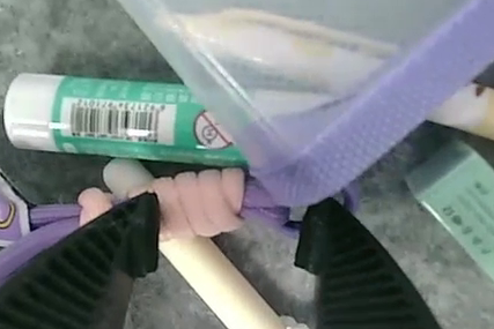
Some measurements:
How much does the green glue stick measure along its longest side?
1) 3.2 cm
2) 5.4 cm
2) 5.4 cm
Teleop here, how wide is the green glue stick so I can set the jaws?
1) 1.9 cm
2) 5.1 cm
3) 8.3 cm
4) 3.1 cm
1) 1.9 cm
Which of the cream pencil and the mint-green packet is at the front, depth-wise?
1) the cream pencil
2) the mint-green packet
2) the mint-green packet
Give the depth of the green glue stick relative to the camera.
1) 7.7 cm
2) 12.6 cm
3) 33.8 cm
4) 20.6 cm
2) 12.6 cm
